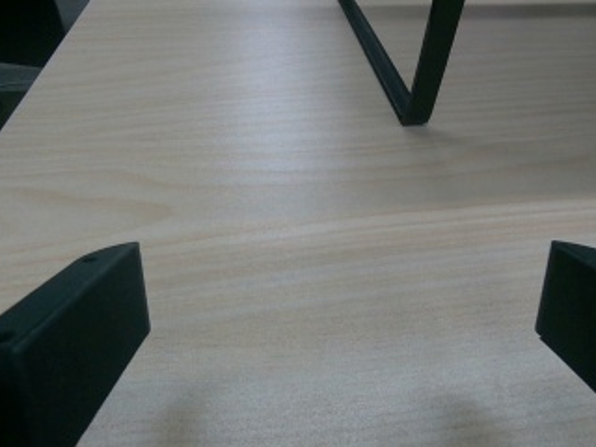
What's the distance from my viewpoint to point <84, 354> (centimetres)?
~6.8 centimeters
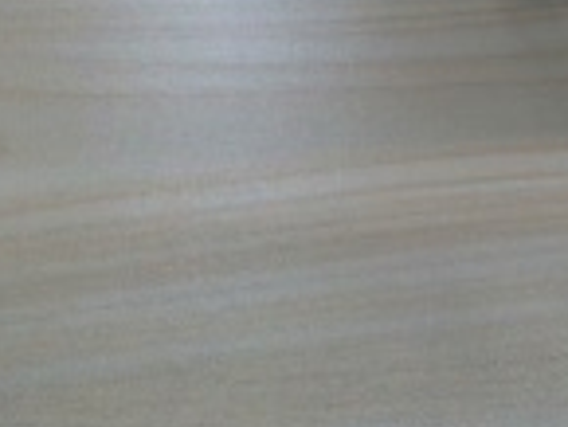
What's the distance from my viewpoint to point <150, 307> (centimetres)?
~14.2 centimeters
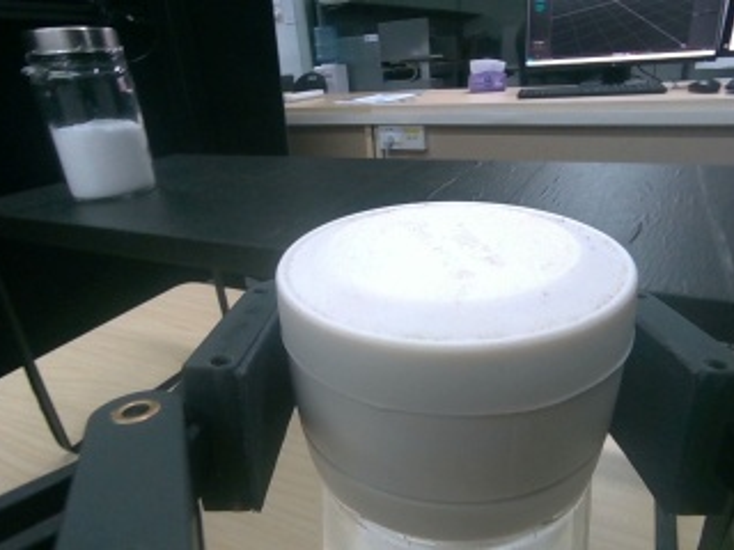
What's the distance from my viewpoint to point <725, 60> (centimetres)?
~140.7 centimeters
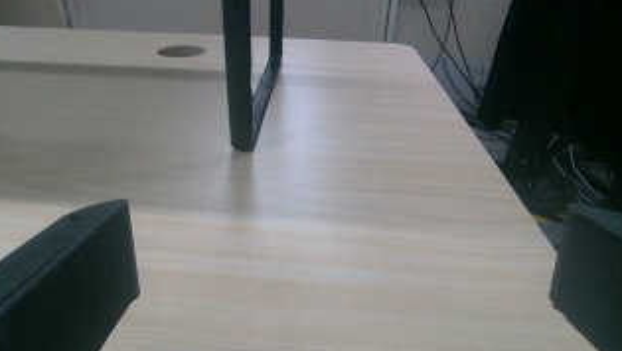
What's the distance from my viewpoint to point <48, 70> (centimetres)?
~35.8 centimeters
